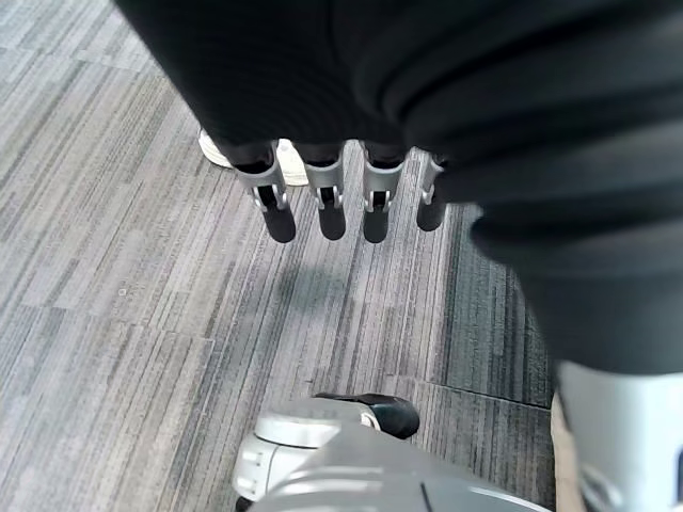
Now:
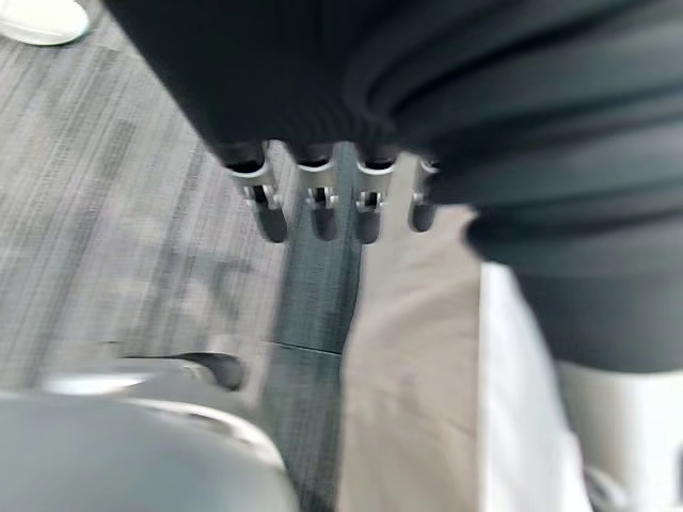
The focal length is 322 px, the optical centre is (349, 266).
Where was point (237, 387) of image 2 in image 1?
[411, 432]
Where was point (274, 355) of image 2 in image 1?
[443, 399]
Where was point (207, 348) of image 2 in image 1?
[384, 390]
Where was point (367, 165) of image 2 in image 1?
on the gripper
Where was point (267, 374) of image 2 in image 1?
[440, 417]
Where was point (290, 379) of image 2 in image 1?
[463, 423]
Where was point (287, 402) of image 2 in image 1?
[462, 447]
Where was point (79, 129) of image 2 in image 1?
hidden
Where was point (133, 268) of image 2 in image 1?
[323, 316]
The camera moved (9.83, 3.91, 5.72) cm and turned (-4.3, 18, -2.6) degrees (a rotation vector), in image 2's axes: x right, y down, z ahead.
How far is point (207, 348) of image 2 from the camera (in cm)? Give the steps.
Same point in image 1: (384, 390)
Lens distortion: small
With the camera's turn undone = (384, 390) rotated by (4.3, -18, 2.6) degrees = (277, 364)
Shift in x = 277 − 207 = 70 px
Pixels from centre = 277 − 349 = -72 px
Depth = (focal length × move right − pixels from centre × move ahead) ÷ shift = (322 × 9.83 − (-72) × 5.72) ÷ 70 = (3165.26 − (-411.84)) ÷ 70 = 3577.1 ÷ 70 = 51.1 cm
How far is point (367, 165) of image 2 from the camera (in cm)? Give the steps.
Same point in image 1: it moves with the camera, so can't triangulate
Depth by eye ≈ 13.8 cm
